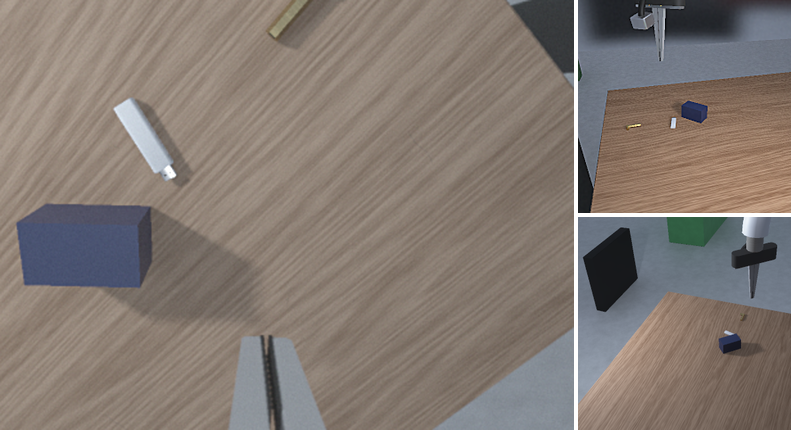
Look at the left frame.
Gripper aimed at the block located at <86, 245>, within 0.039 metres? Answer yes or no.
no
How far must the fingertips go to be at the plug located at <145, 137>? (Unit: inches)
Around 6.4 inches, I'd say.
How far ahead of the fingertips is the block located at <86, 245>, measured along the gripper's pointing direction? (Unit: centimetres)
11.7 centimetres more.
